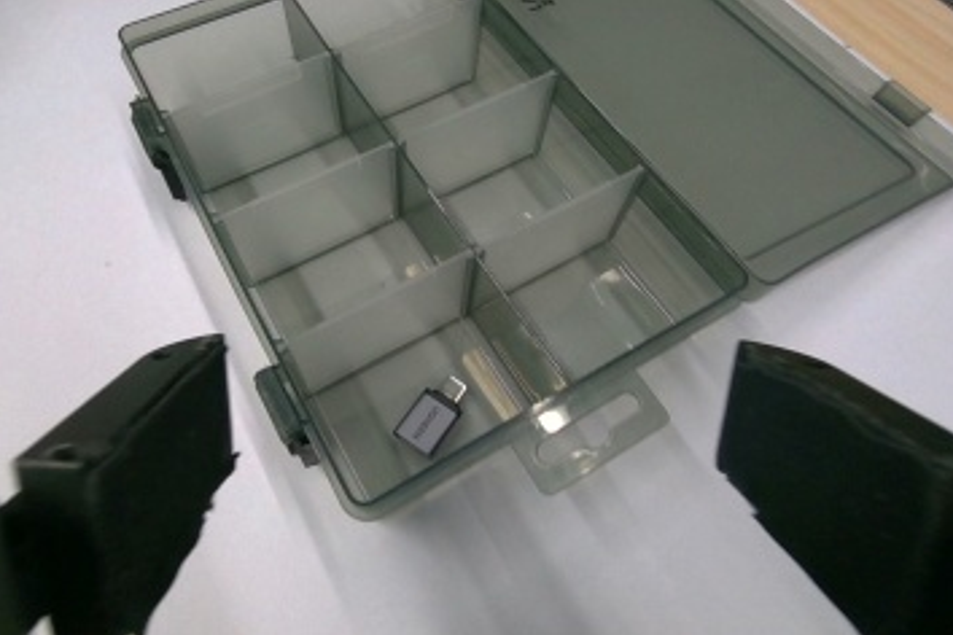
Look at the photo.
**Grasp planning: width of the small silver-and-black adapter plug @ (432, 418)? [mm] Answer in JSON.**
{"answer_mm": 14}

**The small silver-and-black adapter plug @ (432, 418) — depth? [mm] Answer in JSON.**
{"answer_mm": 185}

